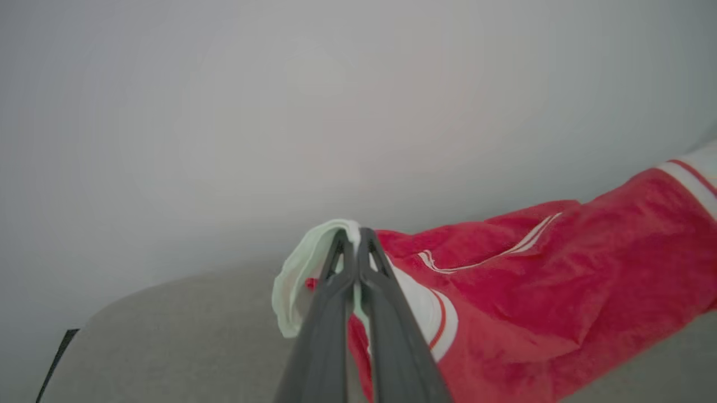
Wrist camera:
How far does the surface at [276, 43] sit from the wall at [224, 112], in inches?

about 3.7 inches

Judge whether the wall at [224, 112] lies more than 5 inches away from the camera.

yes

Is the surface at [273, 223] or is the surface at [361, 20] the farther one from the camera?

the surface at [273, 223]

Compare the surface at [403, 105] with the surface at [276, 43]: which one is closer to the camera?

the surface at [276, 43]

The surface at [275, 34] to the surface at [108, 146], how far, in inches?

about 9.2 inches

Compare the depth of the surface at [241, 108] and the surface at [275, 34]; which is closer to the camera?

the surface at [275, 34]

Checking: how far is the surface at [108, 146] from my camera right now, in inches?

about 11.7 inches

